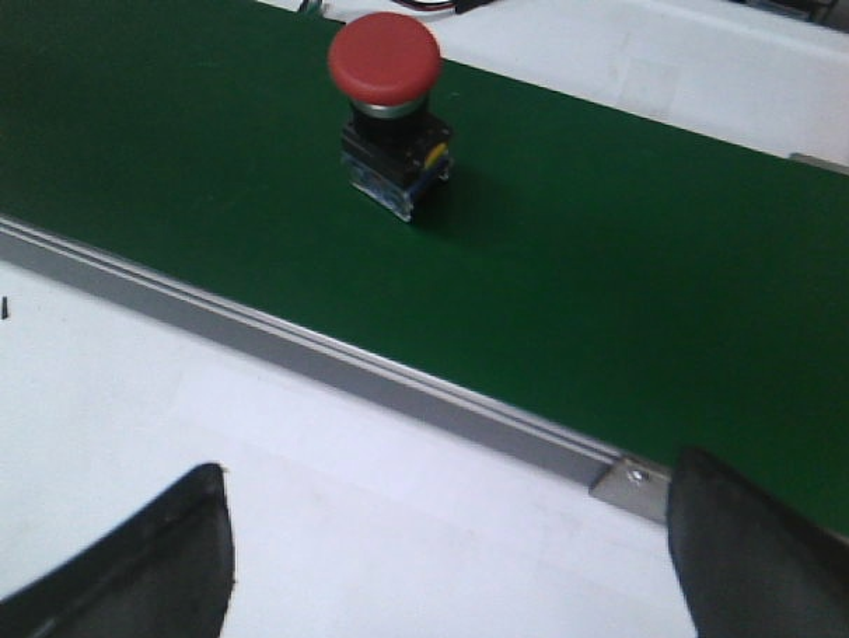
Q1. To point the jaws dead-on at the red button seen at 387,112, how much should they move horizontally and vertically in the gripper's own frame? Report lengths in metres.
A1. left: 0.023 and up: 0.055

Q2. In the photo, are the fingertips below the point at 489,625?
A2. No

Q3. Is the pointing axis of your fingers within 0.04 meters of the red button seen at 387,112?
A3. No

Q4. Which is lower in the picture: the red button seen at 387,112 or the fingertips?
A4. The fingertips

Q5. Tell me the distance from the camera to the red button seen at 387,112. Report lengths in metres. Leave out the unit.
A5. 0.229

